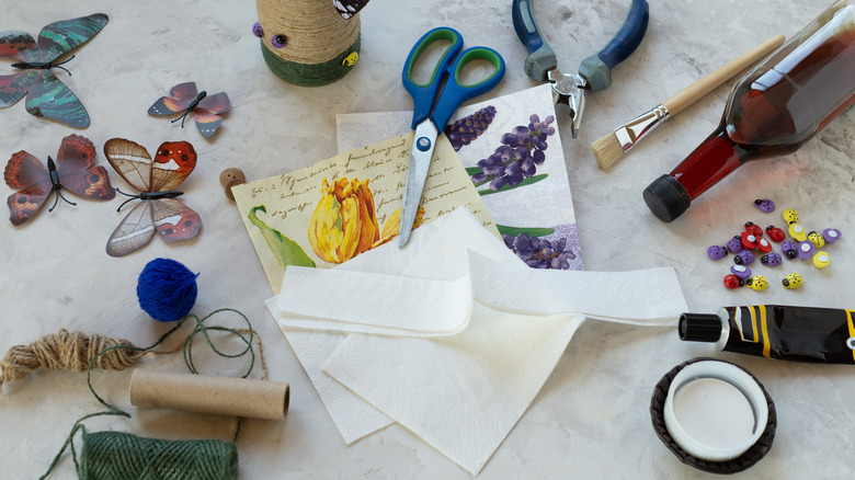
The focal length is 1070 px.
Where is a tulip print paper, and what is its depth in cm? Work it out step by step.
Pixel: (346, 205)
Opposite edges: (248, 231), (467, 174)
Span in pixels = sqrt((467 - 248)^2 + (231 - 174)^2) = 226 px
True span ≈ 16.5 cm
Depth = focal length * true span / span in pixels = 1070 * 16.5 / 226 = 78.1 cm
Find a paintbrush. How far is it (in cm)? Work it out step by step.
Pixel: (674, 106)
Opposite edges: (595, 155), (782, 36)
Span in pixels = sqrt((782 - 595)^2 + (155 - 36)^2) = 222 px
True span ≈ 16.6 cm
Depth = focal length * true span / span in pixels = 1070 * 16.6 / 222 = 80.0 cm
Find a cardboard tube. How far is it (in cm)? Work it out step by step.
Pixel: (209, 395)
Opposite edges: (130, 387), (287, 401)
Span in pixels = sqrt((287 - 130)^2 + (401 - 387)^2) = 158 px
True span ≈ 10.0 cm
Depth = focal length * true span / span in pixels = 1070 * 10.0 / 158 = 67.7 cm
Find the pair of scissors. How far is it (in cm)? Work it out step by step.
Pixel: (437, 107)
Opposite edges: (398, 246), (459, 35)
Span in pixels = sqrt((459 - 398)^2 + (246 - 35)^2) = 220 px
True span ≈ 16.6 cm
Depth = focal length * true span / span in pixels = 1070 * 16.6 / 220 = 80.7 cm
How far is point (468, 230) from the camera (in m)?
0.756
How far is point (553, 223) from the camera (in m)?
0.775
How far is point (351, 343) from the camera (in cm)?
71.8
